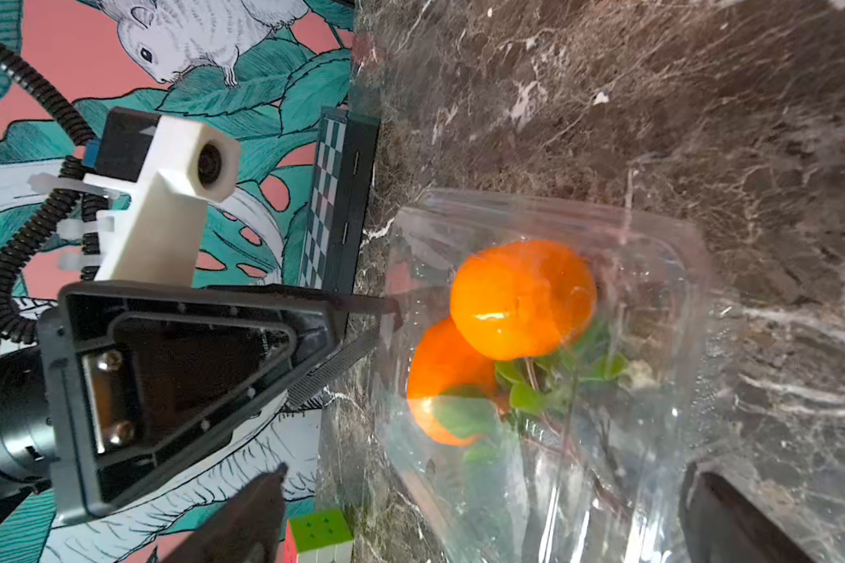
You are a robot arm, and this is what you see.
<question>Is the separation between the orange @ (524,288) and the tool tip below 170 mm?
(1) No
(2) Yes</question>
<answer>2</answer>
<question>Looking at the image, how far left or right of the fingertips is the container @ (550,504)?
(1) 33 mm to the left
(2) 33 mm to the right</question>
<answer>2</answer>
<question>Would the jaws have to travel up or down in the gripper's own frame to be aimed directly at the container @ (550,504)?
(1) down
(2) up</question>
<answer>1</answer>
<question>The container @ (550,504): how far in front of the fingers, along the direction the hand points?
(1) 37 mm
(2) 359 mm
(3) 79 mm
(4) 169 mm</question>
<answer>3</answer>
